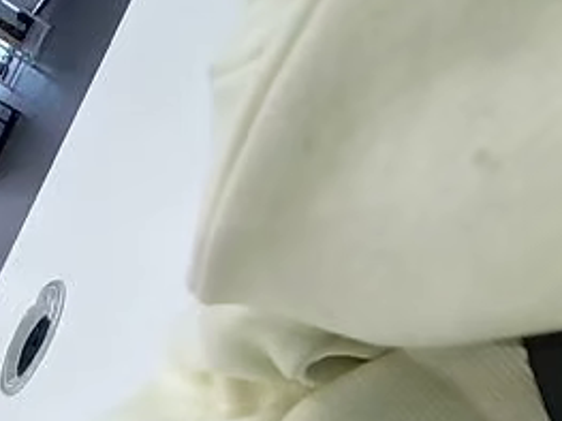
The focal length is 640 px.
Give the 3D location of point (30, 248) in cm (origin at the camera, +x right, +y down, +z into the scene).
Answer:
(-17.3, 2.7, 43.9)

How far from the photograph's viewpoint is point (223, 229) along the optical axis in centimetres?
7.5

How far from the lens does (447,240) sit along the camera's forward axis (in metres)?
0.07

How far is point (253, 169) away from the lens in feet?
0.24

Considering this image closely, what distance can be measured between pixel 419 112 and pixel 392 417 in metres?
0.05

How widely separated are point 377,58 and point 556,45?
1.6 cm

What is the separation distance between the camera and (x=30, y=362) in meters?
0.33

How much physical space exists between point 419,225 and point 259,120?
21mm

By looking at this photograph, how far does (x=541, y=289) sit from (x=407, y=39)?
2.8cm

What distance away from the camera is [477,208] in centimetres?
6.4

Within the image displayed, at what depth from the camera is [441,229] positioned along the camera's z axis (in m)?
0.07

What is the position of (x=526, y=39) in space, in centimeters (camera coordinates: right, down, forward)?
(2.3, -1.6, 6.4)

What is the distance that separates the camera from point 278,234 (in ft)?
0.24

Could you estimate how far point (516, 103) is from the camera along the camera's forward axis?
6.3cm

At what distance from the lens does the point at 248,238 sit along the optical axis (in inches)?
2.92

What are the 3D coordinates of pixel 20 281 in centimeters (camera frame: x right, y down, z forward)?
(-17.4, 4.7, 42.0)
